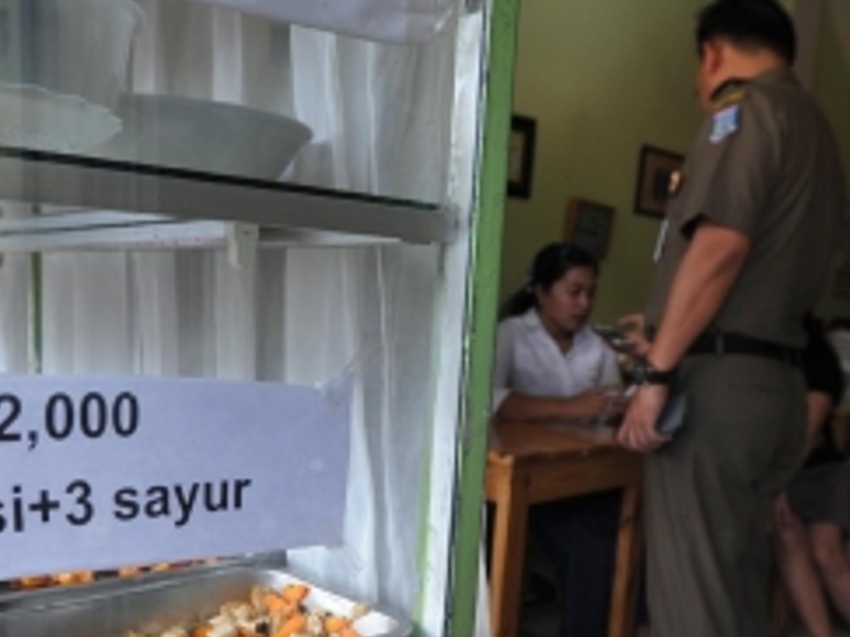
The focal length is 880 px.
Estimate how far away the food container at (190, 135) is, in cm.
74.9
